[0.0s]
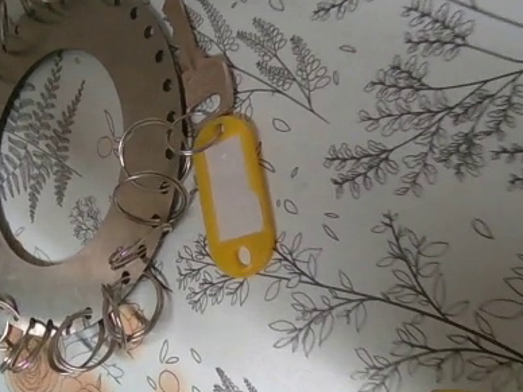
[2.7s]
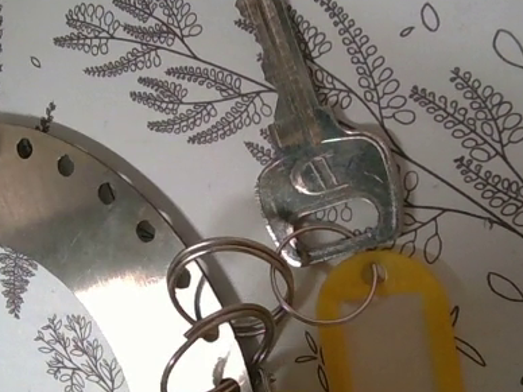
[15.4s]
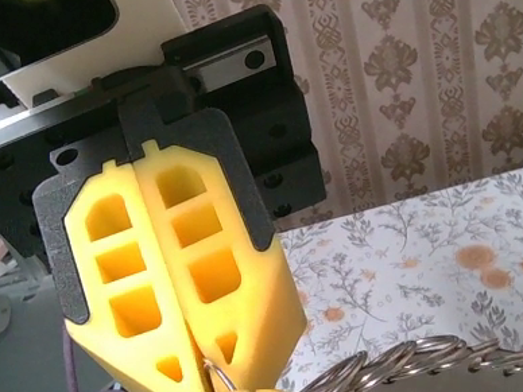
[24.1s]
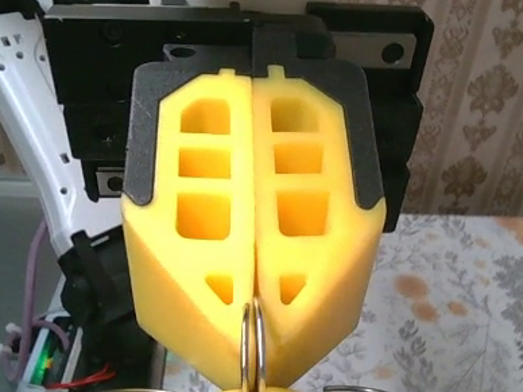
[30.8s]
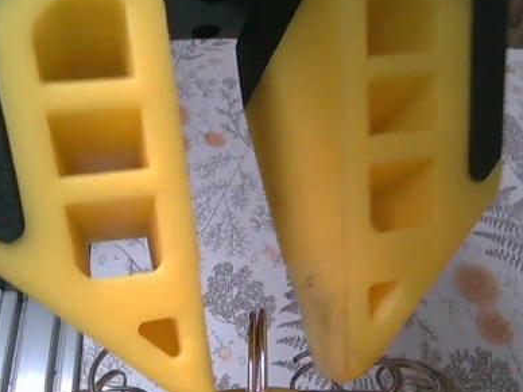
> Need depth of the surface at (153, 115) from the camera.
I'd say 6.2 cm.
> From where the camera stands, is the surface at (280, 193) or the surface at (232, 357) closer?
The surface at (280, 193), by the look of it.
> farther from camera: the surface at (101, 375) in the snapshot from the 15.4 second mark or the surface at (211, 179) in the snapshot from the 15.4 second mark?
The surface at (101, 375) in the snapshot from the 15.4 second mark is further.
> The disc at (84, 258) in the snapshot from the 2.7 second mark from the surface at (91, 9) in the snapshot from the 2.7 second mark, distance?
approx 5.1 cm
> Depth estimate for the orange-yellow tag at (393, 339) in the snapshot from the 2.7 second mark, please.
It's roughly 8.8 cm from the lens.
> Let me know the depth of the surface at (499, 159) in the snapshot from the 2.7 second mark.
Its depth is about 8.3 cm.
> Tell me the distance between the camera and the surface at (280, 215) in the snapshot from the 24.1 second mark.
The depth is 10.3 cm.
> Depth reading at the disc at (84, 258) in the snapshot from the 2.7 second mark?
I'd say 11.1 cm.
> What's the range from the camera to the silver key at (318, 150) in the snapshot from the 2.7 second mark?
Roughly 9.1 cm from the viewpoint.
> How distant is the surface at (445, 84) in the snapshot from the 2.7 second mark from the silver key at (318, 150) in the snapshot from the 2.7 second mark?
approx 2.3 cm
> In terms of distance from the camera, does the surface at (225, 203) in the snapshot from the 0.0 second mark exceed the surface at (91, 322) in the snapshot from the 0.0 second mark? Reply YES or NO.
NO
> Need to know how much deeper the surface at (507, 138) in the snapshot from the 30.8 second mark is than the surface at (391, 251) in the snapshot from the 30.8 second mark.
About 51.2 cm further away.
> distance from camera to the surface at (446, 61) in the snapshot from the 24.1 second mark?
I'd say 69.1 cm.
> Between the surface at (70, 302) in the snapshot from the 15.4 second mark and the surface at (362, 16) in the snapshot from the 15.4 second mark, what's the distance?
61.1 cm
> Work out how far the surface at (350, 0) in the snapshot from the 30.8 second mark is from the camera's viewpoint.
It's 6.7 cm away.
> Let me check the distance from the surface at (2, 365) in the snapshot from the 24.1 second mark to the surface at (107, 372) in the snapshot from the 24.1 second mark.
10.4 cm
